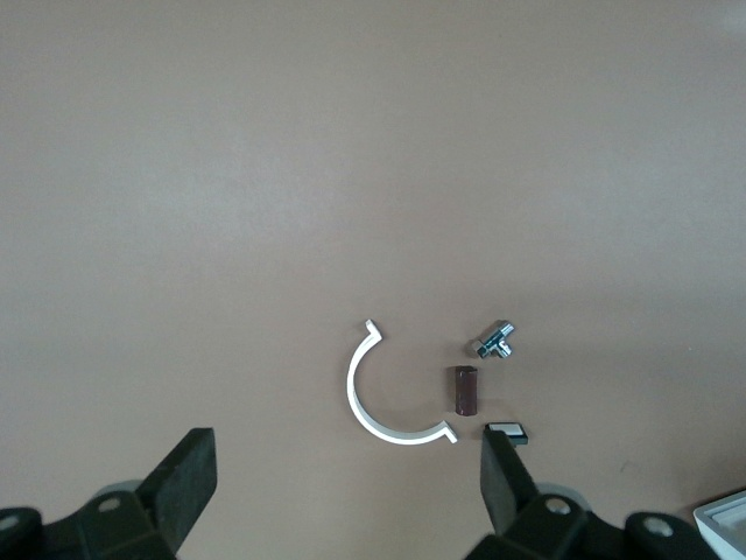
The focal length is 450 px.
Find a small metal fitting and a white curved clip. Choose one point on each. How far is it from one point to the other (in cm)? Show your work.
Small metal fitting: pixel (493, 344), depth ≈ 59.4 cm
White curved clip: pixel (405, 438), depth ≈ 61.3 cm
Gap in the image plane ≈ 17.3 cm
Depth gap = 61.3 - 59.4 = 1.9 cm
Straight-line distance = sqrt(gap in the image plane^2 + depth gap^2) = sqrt(17.3^2 + 1.9^2) = 17.4 cm
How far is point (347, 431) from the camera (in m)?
0.628
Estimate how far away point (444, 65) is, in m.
0.578
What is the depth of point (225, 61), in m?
0.581
